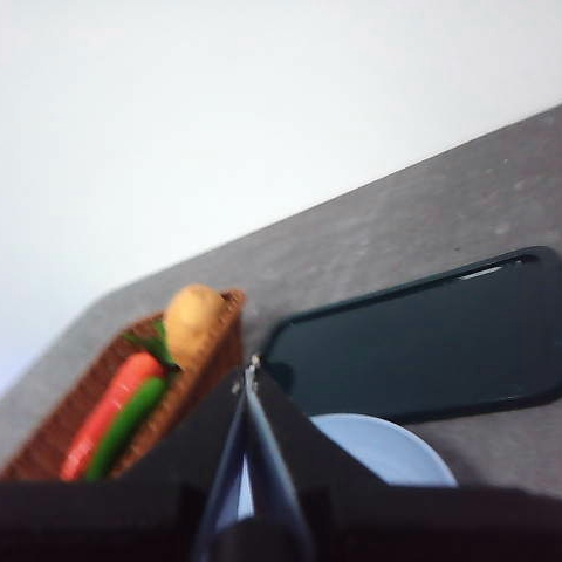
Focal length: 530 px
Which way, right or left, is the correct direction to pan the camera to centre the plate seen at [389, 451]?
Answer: right
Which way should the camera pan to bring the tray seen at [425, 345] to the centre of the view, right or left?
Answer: right
